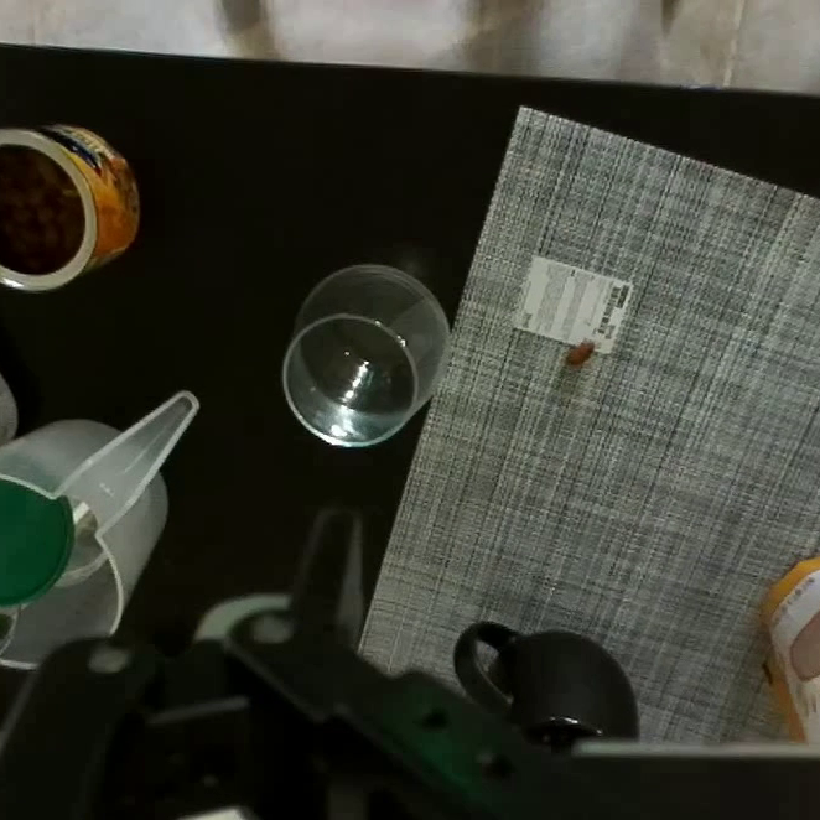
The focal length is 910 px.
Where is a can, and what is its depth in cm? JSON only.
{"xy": [72, 146], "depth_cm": 50.0}
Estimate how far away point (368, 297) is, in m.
0.509
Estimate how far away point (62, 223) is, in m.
0.525
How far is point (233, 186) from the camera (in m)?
0.543
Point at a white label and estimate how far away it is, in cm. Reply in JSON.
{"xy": [574, 299], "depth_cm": 54.3}
